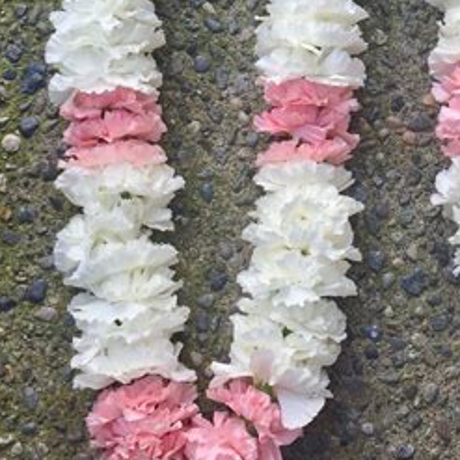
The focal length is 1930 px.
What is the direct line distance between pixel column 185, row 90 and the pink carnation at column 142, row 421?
0.22 m

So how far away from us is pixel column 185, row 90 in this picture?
1.26 m

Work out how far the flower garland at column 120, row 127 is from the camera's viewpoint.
1.20 m

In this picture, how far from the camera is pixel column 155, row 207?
1.21 m

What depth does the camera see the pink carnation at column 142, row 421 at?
1.16 m

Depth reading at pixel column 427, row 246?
1.24 m

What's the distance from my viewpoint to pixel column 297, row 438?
1.20 m

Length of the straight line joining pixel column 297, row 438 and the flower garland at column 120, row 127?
0.22 m

